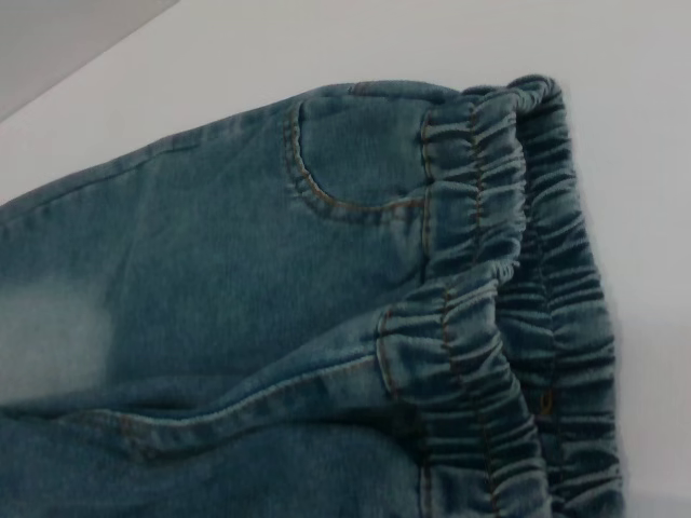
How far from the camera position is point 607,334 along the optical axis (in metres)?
0.23

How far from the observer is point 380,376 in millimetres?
240

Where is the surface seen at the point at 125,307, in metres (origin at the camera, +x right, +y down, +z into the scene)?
(-0.127, 0.026, 0.368)

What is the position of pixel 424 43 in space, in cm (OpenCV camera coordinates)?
(3.5, -10.5, 31.7)

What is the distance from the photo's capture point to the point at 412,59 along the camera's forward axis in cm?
31.7

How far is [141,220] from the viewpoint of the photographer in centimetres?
38.6

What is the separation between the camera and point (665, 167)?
0.773ft

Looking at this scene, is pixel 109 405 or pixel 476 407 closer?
pixel 476 407

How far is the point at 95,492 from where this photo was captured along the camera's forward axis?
313mm

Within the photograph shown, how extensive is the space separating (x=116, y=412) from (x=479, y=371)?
185 millimetres

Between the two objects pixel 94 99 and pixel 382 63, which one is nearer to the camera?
pixel 382 63

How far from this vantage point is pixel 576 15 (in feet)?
0.90

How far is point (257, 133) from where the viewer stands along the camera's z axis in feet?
1.15

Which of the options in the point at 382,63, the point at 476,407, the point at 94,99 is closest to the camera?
the point at 476,407

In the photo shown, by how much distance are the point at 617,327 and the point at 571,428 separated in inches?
1.53

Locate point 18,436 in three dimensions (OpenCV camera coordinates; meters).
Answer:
(-0.172, 0.091, 0.339)

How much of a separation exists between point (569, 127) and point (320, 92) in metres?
0.13

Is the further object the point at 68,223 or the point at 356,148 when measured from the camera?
the point at 68,223

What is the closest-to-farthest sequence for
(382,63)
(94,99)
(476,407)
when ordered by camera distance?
1. (476,407)
2. (382,63)
3. (94,99)

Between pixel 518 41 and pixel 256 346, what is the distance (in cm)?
18.0

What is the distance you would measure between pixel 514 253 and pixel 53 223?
33.0 centimetres

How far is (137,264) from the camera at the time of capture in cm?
37.4

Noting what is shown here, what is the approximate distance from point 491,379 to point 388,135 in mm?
121
